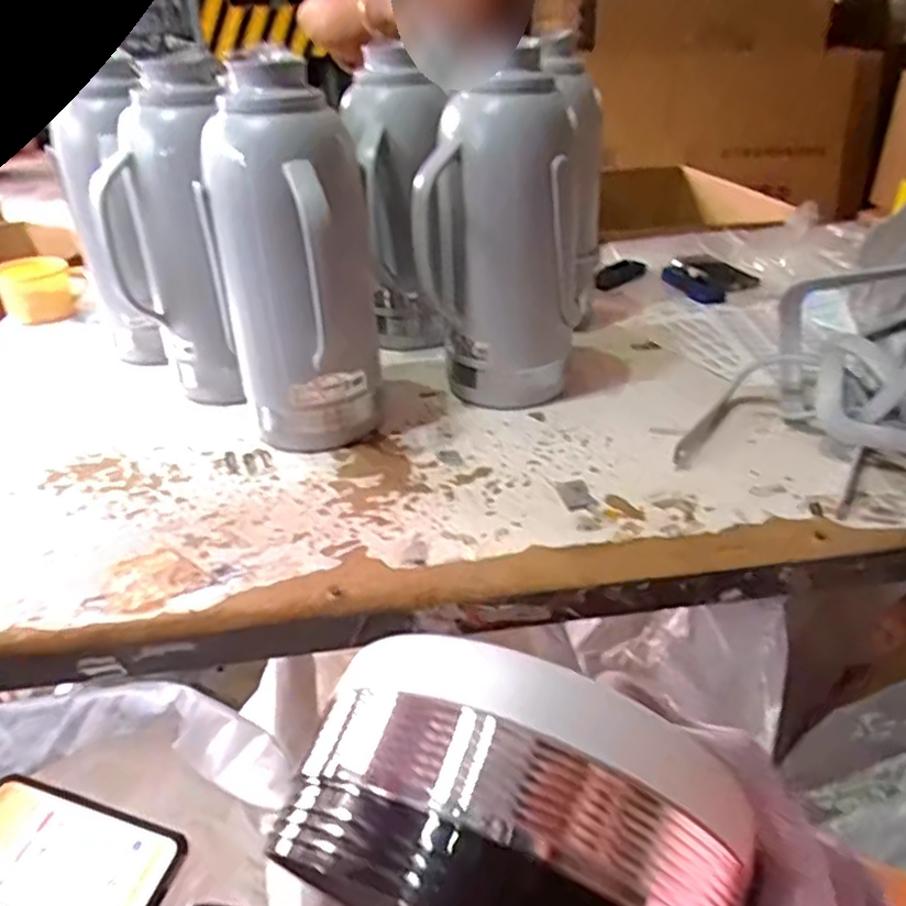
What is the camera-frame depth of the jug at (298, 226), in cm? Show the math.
Edges: (253, 50), (325, 450)
Real size across the line of sight ≈ 42.3 cm
Size in the image = √((325 − 253)² + (450 − 50)²) = 406 px
Focal length ≈ 710 px
Distance from the camera = focal length × real size / size in the image = 710 × 42.3 / 406 = 74.0 cm
